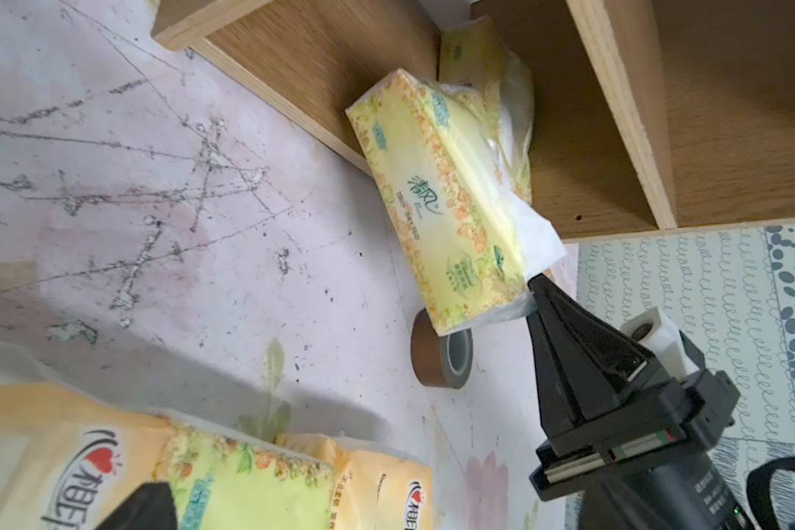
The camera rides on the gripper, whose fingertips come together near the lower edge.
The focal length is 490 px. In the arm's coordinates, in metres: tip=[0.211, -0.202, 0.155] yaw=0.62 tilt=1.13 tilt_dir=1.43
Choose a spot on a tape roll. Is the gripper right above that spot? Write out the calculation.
Tape roll: pixel (443, 356)
Going straight down, the gripper lands at: (131, 461)
Gap right in the picture ≈ 0.247 m
Gap up in the picture ≈ 0.029 m
Picture right, in the arm's axes = (cos(yaw), sin(yaw)) = (cos(0.62), sin(0.62)) = (0.814, 0.581)
Picture up, in the arm's axes = (-sin(yaw), cos(yaw)) = (-0.581, 0.814)
Move = gap right * picture right + gap up * picture up = 0.247 * (0.814, 0.581) + 0.029 * (-0.581, 0.814) = (0.184, 0.167) m
New position = tip + move = (0.211, -0.202) + (0.184, 0.167) = (0.395, -0.035) m
Length of the move = sqrt(0.184^2 + 0.167^2) = 0.248 m
Lined up (within 0.02 m)? 0.248 >= 0.02, so no
